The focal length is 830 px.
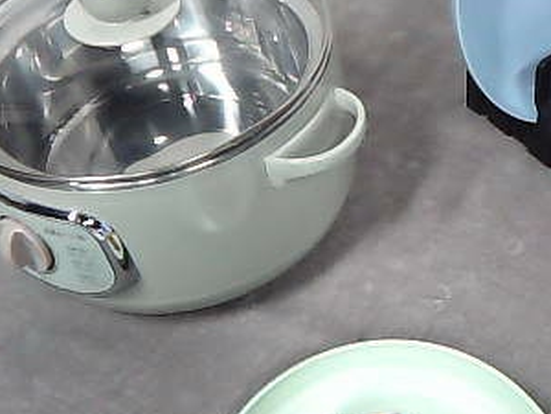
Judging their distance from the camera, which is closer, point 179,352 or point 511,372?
point 511,372

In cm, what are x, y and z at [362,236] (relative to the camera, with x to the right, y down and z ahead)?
(6.1, 2.1, 58.3)

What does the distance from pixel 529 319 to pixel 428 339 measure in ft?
0.216

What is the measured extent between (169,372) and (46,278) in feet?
0.310

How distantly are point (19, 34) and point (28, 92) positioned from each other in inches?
1.56

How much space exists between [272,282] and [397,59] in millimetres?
251

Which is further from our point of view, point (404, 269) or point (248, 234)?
point (404, 269)

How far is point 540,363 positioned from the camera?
49.1 cm

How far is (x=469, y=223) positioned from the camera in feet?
1.886

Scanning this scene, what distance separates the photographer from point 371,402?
1.579 feet

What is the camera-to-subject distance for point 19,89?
23.20 inches

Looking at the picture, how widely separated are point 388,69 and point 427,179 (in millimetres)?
135

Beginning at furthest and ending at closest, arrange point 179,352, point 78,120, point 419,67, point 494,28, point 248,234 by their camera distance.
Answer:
point 419,67
point 78,120
point 494,28
point 179,352
point 248,234

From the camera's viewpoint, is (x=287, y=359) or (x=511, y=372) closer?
(x=511, y=372)

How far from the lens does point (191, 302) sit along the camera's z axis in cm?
53.1

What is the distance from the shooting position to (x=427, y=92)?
2.219ft

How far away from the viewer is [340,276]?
1.845ft

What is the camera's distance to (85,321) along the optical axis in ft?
1.882

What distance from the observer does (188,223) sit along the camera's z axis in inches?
18.91

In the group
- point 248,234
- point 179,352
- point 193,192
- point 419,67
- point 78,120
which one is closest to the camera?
point 193,192

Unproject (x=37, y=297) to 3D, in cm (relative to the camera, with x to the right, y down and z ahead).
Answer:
(-16.3, 6.3, 59.5)

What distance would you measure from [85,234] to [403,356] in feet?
0.642

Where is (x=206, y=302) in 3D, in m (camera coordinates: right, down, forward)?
(-0.044, 0.061, 0.535)
